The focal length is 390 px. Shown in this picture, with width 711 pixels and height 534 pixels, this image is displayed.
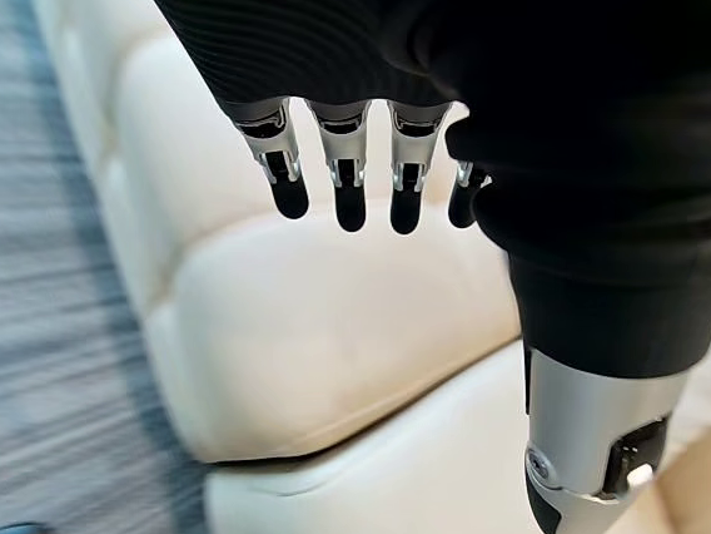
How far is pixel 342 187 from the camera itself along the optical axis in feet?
0.59

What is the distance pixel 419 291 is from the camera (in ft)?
1.36

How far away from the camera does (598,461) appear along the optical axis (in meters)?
0.07

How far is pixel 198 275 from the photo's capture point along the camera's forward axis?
352mm

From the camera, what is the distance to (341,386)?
1.086 feet

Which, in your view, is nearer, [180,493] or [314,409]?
[314,409]

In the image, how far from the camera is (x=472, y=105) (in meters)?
0.06

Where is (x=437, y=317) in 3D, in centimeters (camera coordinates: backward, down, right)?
(-41.8, 5.5, 9.0)

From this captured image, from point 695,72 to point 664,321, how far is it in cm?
3.2

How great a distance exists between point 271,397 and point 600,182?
0.32 metres

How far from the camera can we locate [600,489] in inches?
2.69

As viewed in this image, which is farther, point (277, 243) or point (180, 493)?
point (180, 493)

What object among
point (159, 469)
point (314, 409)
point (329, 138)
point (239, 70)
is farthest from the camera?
point (159, 469)

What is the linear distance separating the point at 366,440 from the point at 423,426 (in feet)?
0.21

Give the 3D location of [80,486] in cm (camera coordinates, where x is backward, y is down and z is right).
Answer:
(-49.6, 28.3, -35.3)

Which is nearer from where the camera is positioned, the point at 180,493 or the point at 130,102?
the point at 130,102

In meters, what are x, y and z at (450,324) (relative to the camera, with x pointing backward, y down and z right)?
(-0.427, 0.064, 0.106)

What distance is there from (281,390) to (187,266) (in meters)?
0.14

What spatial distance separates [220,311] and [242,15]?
11.53 inches

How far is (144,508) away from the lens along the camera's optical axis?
52.1cm

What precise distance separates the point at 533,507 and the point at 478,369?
1.221 ft

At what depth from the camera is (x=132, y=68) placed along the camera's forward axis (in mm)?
400

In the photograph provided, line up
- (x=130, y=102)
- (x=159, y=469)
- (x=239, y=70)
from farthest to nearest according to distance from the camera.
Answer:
(x=159, y=469), (x=130, y=102), (x=239, y=70)
